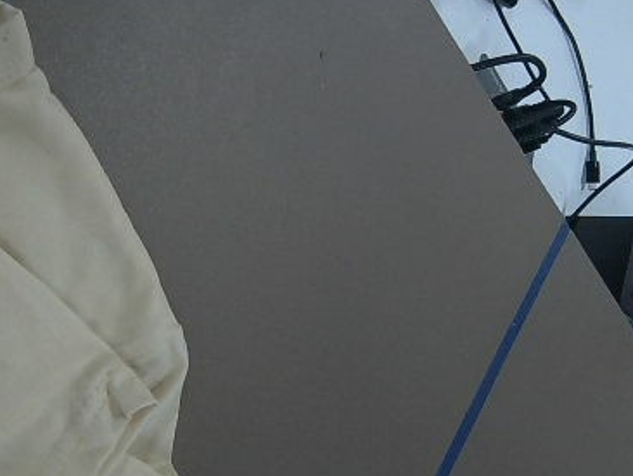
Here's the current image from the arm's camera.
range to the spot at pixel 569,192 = 71.0 cm
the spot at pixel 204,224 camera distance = 33.9 cm
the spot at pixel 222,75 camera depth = 34.2 cm
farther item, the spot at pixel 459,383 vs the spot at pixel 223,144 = The spot at pixel 459,383
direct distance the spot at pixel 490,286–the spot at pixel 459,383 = 6.0 cm
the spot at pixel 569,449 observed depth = 53.7 cm
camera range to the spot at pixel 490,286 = 47.3 cm
